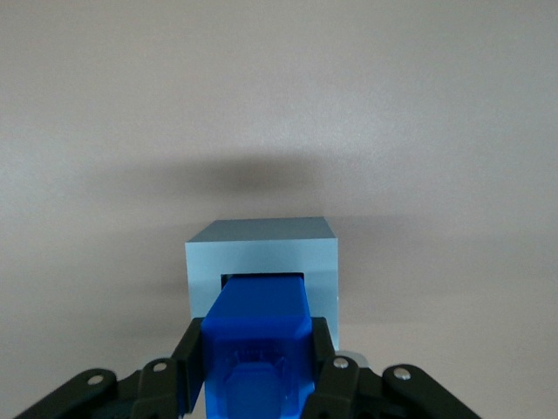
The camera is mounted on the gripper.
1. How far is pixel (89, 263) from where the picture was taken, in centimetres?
28.6 centimetres
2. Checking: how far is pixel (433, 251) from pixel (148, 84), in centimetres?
26.9 centimetres
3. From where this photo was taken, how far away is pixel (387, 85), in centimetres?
26.3 centimetres
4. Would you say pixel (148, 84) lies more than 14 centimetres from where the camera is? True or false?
True
